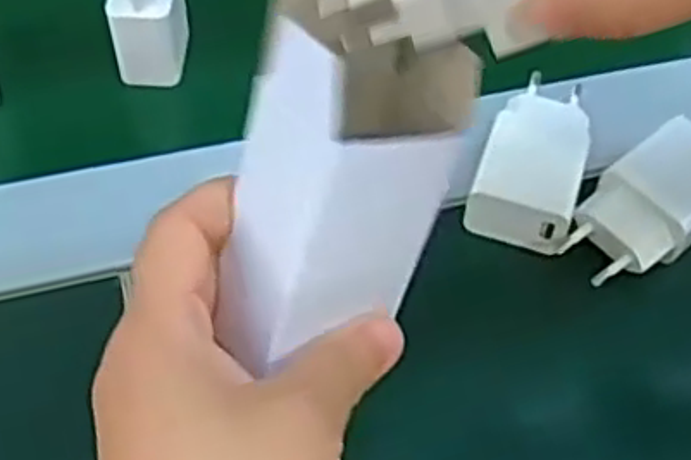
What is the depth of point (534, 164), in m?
0.396
